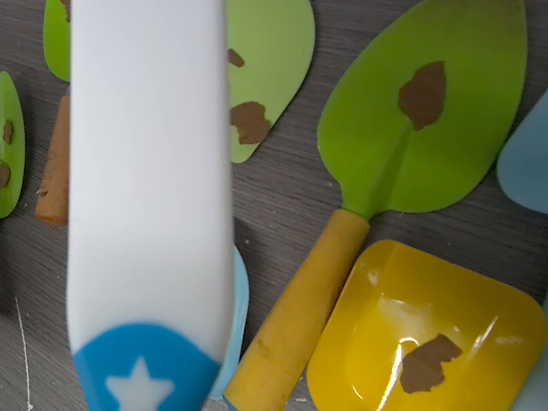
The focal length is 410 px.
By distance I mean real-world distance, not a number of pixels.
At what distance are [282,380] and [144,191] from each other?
0.465ft

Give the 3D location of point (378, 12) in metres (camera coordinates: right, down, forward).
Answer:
(0.048, -0.091, 0.232)

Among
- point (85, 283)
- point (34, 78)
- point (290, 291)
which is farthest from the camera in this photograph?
point (34, 78)

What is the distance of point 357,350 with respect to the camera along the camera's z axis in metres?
0.208

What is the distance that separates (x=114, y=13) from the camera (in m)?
0.070

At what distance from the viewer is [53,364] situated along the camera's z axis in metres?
0.242

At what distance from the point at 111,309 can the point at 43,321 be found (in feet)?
0.745

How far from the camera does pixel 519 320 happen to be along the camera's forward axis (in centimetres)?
18.8

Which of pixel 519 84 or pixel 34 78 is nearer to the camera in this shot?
pixel 519 84

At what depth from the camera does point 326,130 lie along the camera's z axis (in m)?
0.219

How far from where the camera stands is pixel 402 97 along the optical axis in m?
0.219

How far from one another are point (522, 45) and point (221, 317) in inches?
7.36

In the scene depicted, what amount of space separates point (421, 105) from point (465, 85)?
0.67 inches

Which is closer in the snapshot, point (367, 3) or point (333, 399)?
point (333, 399)

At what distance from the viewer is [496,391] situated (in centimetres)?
19.0

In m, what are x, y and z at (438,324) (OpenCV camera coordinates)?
(0.062, 0.046, 0.200)

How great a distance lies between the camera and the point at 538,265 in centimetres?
21.1

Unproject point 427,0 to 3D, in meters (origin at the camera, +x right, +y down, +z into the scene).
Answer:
(0.062, -0.084, 0.209)

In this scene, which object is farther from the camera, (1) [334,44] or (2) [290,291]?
(1) [334,44]

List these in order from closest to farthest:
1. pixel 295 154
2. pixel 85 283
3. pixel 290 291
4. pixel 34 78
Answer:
pixel 85 283 < pixel 290 291 < pixel 295 154 < pixel 34 78

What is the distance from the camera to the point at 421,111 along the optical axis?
0.717ft

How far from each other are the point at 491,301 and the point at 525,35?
101mm
